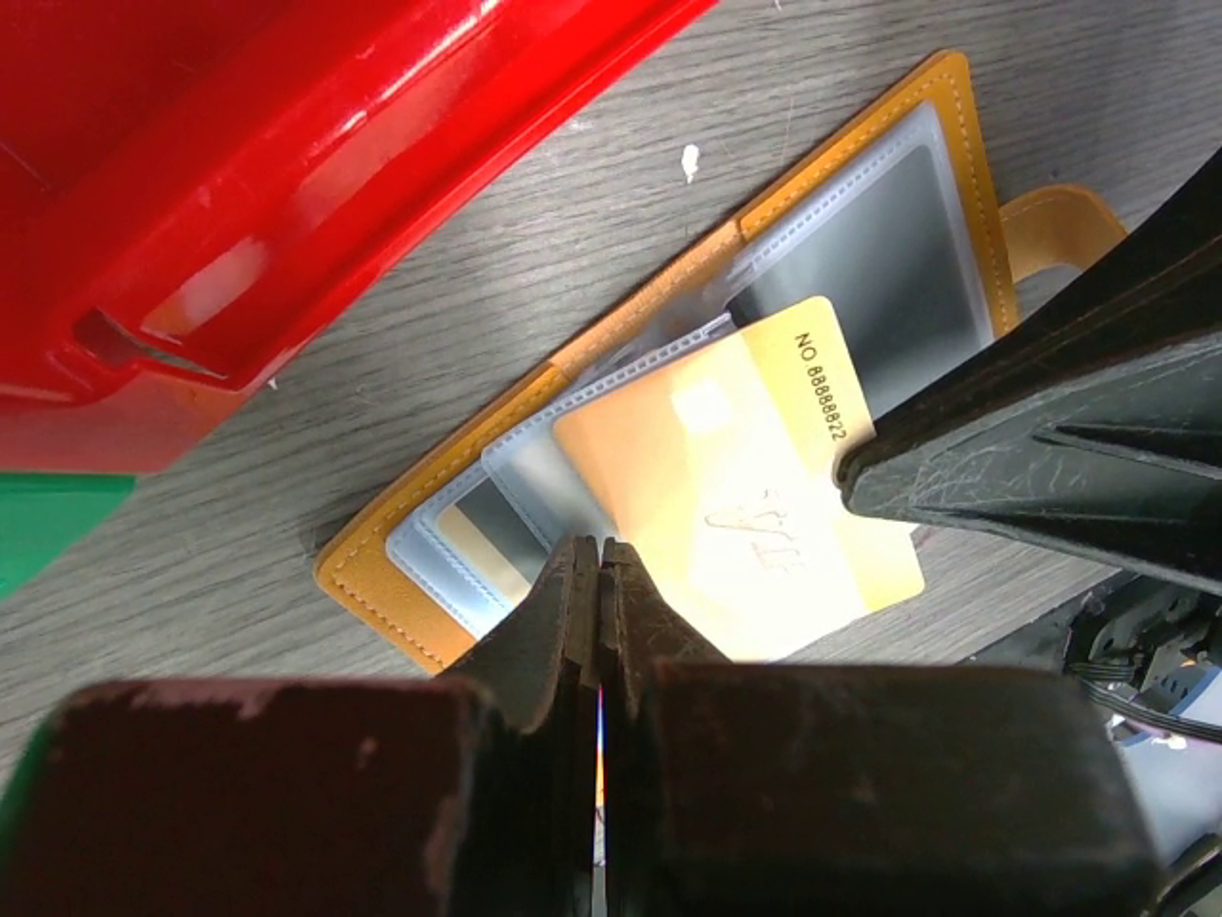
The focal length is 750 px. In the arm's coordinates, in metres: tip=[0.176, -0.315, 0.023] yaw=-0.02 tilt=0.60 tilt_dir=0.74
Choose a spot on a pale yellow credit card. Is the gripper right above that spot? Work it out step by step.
Pale yellow credit card: at (707, 457)
Spot straight below the gripper: (573, 527)
Gap right in the picture ≈ 0.021 m
Gap up in the picture ≈ 0.020 m
Picture right, in the arm's axes = (cos(yaw), sin(yaw)) = (cos(-0.02), sin(-0.02)) = (1.000, -0.020)
Picture up, in the arm's axes = (-sin(yaw), cos(yaw)) = (0.020, 1.000)
Move = gap right × picture right + gap up × picture up = 0.021 × (1.000, -0.020) + 0.020 × (0.020, 1.000) = (0.021, 0.020) m
Target = tip + move = (0.176, -0.315) + (0.021, 0.020) = (0.197, -0.295) m
Length of the move = √(0.021² + 0.020²) = 0.029 m
Lined up (within 0.02 m)? 0.029 ≥ 0.02, so no
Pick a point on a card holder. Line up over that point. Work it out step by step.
Card holder: at (1062, 224)
Spot straight below the gripper: (573, 527)
Gap right in the picture ≈ 0.128 m
Gap up in the picture ≈ 0.055 m
Picture right, in the arm's axes = (cos(yaw), sin(yaw)) = (cos(-0.02), sin(-0.02)) = (1.000, -0.020)
Picture up, in the arm's axes = (-sin(yaw), cos(yaw)) = (0.020, 1.000)
Move = gap right × picture right + gap up × picture up = 0.128 × (1.000, -0.020) + 0.055 × (0.020, 1.000) = (0.129, 0.052) m
Target = tip + move = (0.176, -0.315) + (0.129, 0.052) = (0.305, -0.263) m
Length of the move = √(0.129² + 0.052²) = 0.139 m
Already lined up (within 0.02 m)? 0.139 ≥ 0.02, so no
